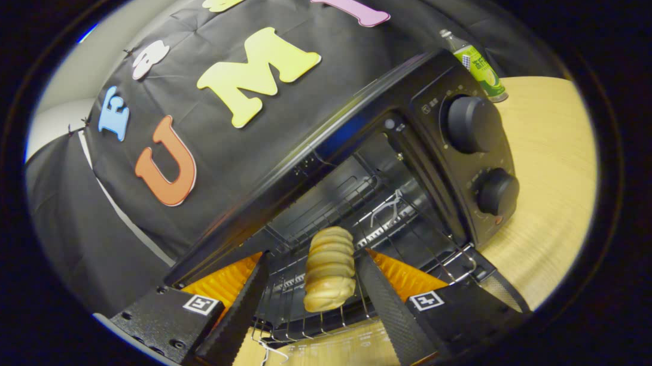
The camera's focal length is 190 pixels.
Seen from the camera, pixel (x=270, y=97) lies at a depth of 448 millimetres.
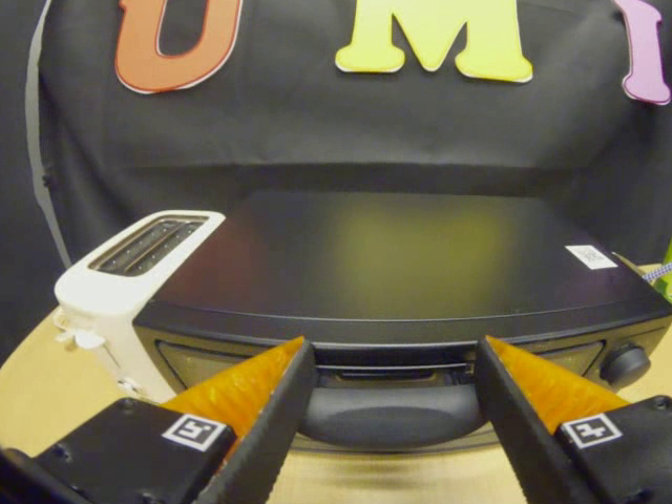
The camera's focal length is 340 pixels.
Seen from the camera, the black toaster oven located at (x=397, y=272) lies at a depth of 197 millimetres.
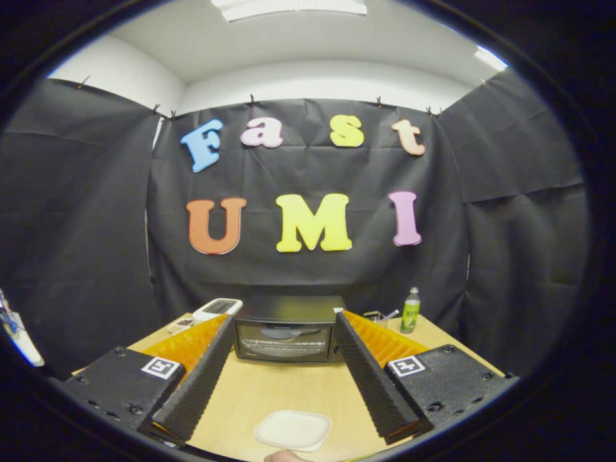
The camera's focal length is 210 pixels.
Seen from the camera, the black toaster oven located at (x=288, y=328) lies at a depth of 471 millimetres.
